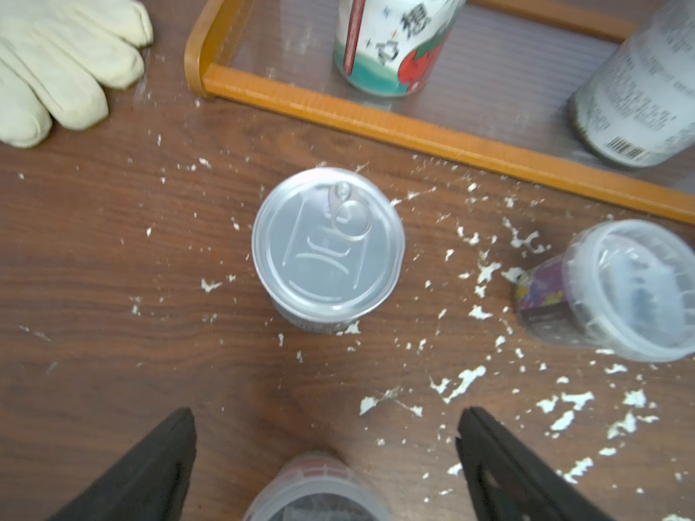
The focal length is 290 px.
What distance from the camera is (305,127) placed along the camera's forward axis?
23.4 centimetres

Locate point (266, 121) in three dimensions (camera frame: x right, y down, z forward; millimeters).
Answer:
(-66, -105, 230)

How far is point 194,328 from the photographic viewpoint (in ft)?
0.59

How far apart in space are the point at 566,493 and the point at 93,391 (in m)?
0.22

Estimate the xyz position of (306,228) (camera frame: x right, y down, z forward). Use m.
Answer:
(-0.021, -0.015, 0.145)

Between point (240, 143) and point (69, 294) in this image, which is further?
point (240, 143)

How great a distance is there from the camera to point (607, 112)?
0.757 ft

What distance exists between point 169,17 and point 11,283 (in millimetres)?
236

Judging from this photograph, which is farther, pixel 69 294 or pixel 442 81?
pixel 442 81

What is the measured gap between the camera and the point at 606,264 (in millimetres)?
169

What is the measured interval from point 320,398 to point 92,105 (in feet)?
0.83

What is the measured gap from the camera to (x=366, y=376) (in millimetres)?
189

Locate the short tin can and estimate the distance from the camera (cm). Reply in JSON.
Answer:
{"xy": [327, 239], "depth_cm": 14.5}

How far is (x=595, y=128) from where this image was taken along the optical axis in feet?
0.79

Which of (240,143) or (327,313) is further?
(240,143)

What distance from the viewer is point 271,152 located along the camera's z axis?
0.22 m

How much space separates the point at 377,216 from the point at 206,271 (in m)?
0.12

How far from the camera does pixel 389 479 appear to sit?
0.575 ft
